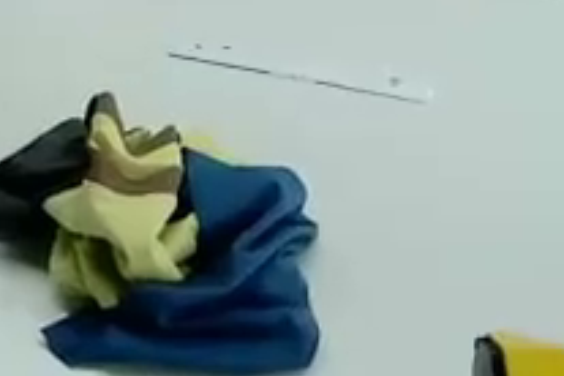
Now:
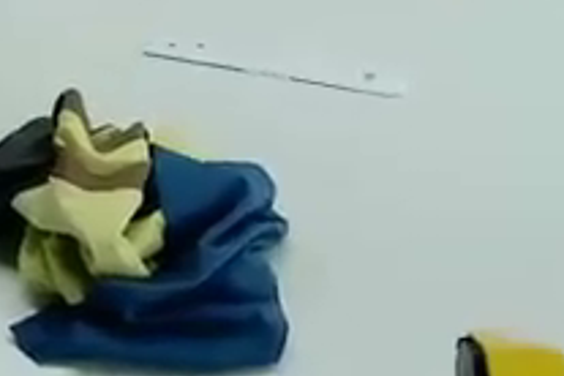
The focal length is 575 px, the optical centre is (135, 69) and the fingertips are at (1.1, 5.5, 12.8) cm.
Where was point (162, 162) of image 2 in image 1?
[195, 166]
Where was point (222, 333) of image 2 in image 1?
[253, 338]
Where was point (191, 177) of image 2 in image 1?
[224, 181]
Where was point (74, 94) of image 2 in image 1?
[108, 96]
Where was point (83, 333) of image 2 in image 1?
[115, 337]
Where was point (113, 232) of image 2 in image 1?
[147, 237]
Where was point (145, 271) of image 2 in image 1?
[179, 275]
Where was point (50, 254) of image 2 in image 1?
[82, 257]
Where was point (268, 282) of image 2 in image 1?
[298, 286]
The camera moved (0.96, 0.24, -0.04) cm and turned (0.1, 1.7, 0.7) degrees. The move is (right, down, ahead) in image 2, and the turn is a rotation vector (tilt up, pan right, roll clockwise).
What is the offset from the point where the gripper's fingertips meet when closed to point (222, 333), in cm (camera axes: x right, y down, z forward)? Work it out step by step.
In image 1: (253, 338)
Lens distortion: too large to triangulate
Depth by eye ≈ 27.5 cm
Right of the camera ≈ 4.5 cm
Down from the camera ≈ 13.8 cm
From the fingertips = (right, down, depth) - fingertips = (4.5, 13.8, 27.5) - (1.1, 5.5, 12.8) = (3.4, 8.3, 14.7) cm
Between the fingers? no
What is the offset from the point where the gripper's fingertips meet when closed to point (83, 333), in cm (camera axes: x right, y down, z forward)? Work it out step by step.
In image 1: (115, 337)
Lens distortion: too large to triangulate
Depth by eye ≈ 28.1 cm
Right of the camera ≈ -2.8 cm
Down from the camera ≈ 14.0 cm
From the fingertips = (right, down, depth) - fingertips = (-2.8, 14.0, 28.1) - (1.1, 5.5, 12.8) = (-3.9, 8.5, 15.3) cm
Between the fingers? no
